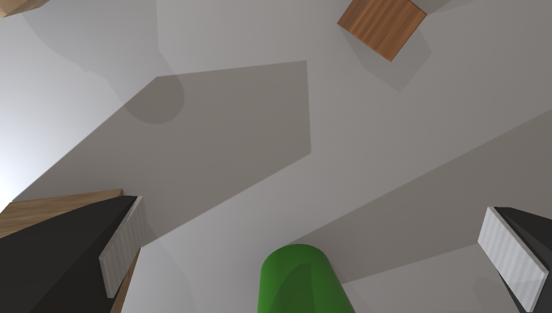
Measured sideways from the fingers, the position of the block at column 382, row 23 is 43 mm to the right.
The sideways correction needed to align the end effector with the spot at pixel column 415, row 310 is 112 mm to the right.
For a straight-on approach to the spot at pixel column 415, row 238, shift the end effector 98 mm to the right and 132 mm down.
